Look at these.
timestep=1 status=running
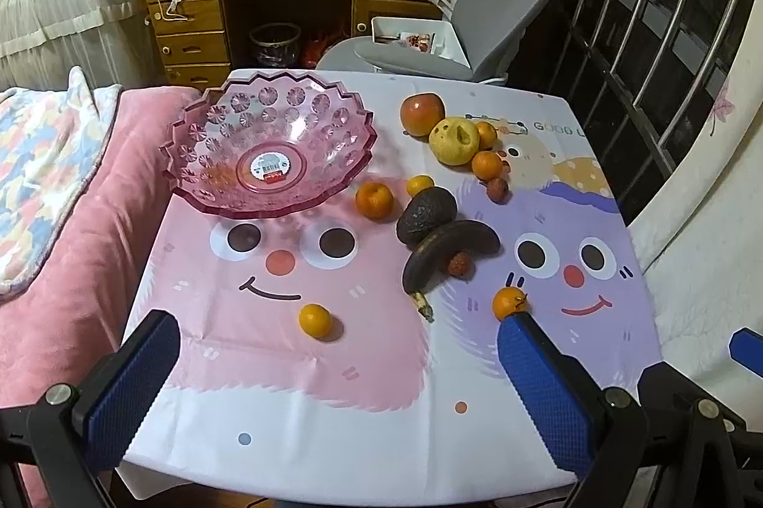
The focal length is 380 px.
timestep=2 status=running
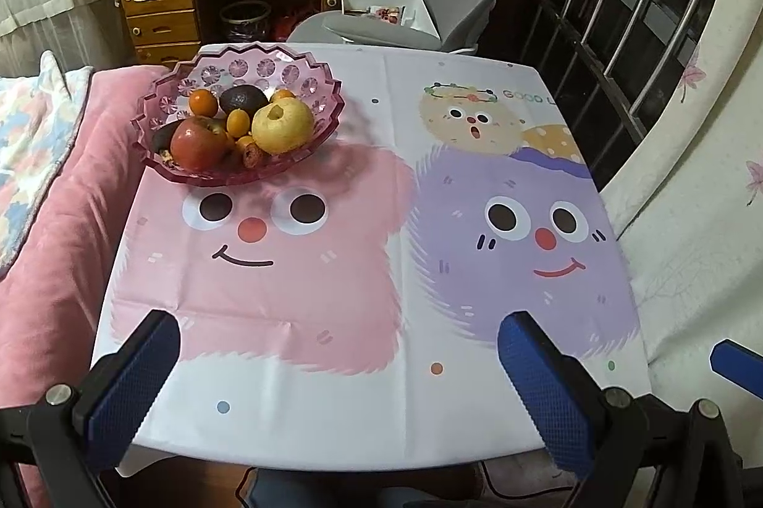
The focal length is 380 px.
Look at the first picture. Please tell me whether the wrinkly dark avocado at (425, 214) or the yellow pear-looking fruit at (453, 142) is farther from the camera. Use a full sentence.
Ranking the wrinkly dark avocado at (425, 214) and the yellow pear-looking fruit at (453, 142) by depth, the farther comes out as the yellow pear-looking fruit.
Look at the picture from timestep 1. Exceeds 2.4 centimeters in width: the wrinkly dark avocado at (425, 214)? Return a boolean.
true
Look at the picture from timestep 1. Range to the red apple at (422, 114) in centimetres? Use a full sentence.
As far as I can tell, the red apple at (422, 114) is 52.8 centimeters from the camera.
